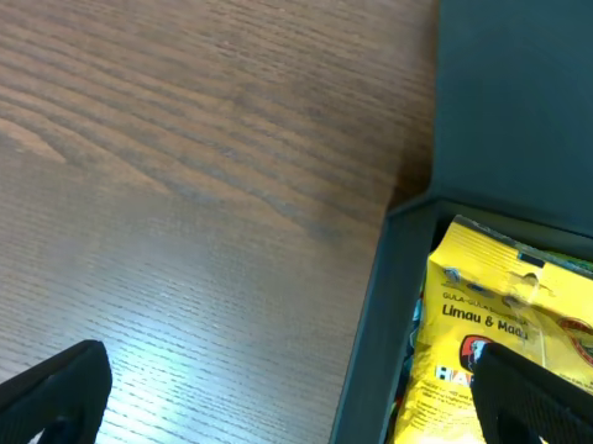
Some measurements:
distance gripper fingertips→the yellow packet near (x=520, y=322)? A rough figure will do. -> 14 cm from the fingertips.
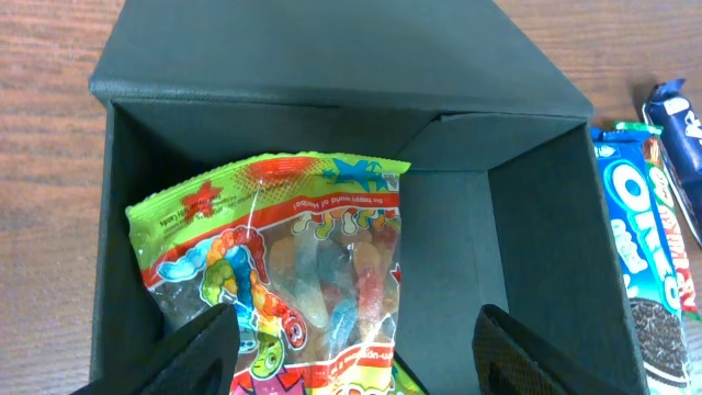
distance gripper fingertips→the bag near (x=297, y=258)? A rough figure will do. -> 8 cm from the fingertips.
